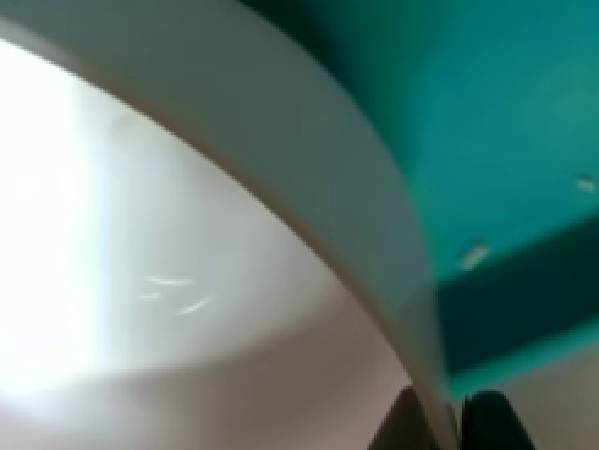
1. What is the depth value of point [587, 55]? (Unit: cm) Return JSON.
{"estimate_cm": 12}
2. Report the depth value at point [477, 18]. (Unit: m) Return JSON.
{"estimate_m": 0.12}
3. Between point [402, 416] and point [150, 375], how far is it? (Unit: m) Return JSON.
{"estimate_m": 0.07}
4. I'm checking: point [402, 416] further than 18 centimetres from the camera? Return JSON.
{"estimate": false}
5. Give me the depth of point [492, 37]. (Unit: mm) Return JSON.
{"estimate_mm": 117}
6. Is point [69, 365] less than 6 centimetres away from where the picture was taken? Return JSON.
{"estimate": false}
